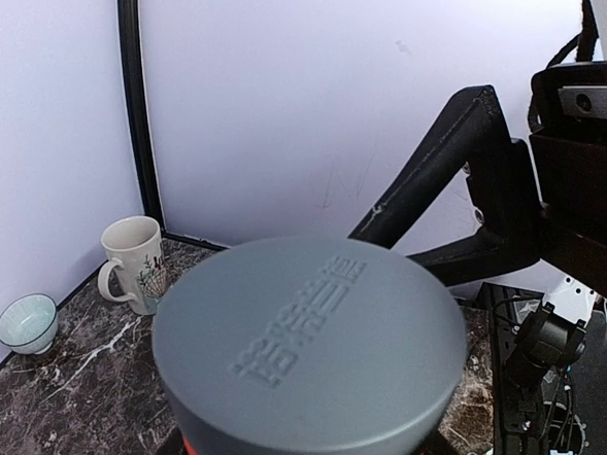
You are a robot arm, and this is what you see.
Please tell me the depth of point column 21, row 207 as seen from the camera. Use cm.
43.8 centimeters
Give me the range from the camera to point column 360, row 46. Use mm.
480 millimeters
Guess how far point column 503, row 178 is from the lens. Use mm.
103 millimeters
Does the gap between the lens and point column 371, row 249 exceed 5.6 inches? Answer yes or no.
no
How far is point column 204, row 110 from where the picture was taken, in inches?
24.3 inches
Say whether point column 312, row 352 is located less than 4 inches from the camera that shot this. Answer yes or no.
yes
